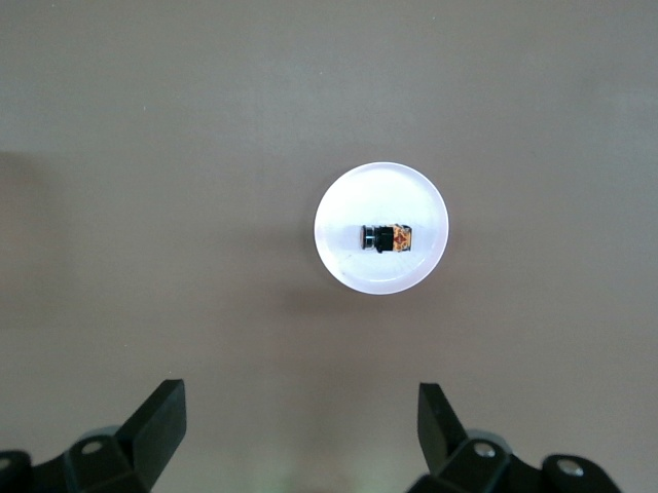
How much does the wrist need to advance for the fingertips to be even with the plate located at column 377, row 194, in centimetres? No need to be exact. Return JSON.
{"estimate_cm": 40}
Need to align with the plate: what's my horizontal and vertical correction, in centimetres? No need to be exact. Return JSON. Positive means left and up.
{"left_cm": -8, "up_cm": 9}
